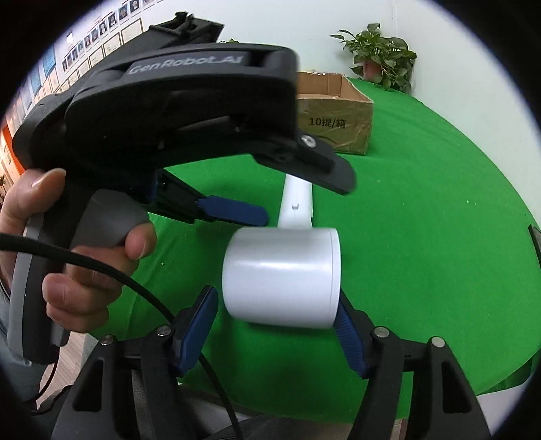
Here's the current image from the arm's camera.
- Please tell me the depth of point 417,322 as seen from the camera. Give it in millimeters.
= 111
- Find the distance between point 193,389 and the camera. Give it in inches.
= 4
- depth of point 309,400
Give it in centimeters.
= 9
